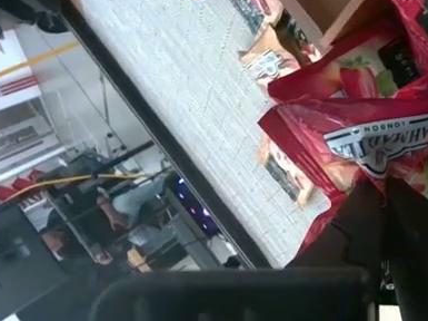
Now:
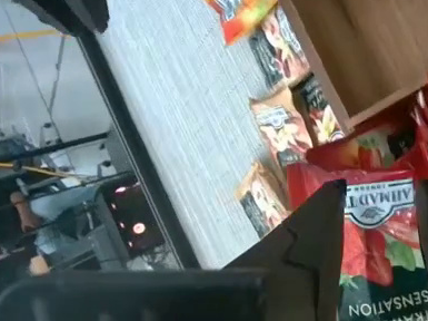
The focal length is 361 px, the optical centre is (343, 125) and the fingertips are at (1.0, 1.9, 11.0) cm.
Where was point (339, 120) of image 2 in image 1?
[315, 43]
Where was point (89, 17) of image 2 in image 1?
out of view
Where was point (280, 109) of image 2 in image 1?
[269, 54]
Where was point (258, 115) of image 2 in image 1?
[250, 67]
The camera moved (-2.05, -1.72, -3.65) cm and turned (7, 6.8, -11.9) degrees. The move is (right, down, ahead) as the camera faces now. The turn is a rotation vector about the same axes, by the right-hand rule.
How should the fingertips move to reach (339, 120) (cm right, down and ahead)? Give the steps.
In image 1: (315, 43)
Lens distortion: small
Without the rotation = (315, 43) rotated by (-7, -6.8, 11.9) degrees = (286, 79)
Shift in x = 286 - 339 = -53 px
Pixels from centre = 286 - 343 = -57 px
Depth = (focal length · move right - pixels from centre · move ahead) / shift = (361 · (-2.05) - (-57) · (-3.65)) / (-53) = (-740.05 - 208.05) / (-53) = -948.1 / (-53) = 17.9 cm
Right of the camera = (x - centre x) · depth / focal length = (339 - 343) · 17.9 / 361 = -0.2 cm
Down from the camera = (y - centre y) · depth / focal length = (120 - 125) · 17.9 / 361 = -0.2 cm
From the fingertips = (right, down, depth) - fingertips = (-0.2, -0.2, 17.9) - (1.0, 1.9, 11.0) = (-1.2, -2.1, 6.9) cm
Between the fingers? no
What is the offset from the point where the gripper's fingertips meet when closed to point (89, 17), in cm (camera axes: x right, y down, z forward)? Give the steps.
In image 1: out of view, so can't triangulate
Estimated depth ≈ 22.3 cm
Right of the camera ≈ -15.9 cm
Down from the camera ≈ -6.8 cm
From the fingertips = (right, down, depth) - fingertips = (-15.9, -6.8, 22.3) - (1.0, 1.9, 11.0) = (-16.9, -8.7, 11.3) cm
Between the fingers? no
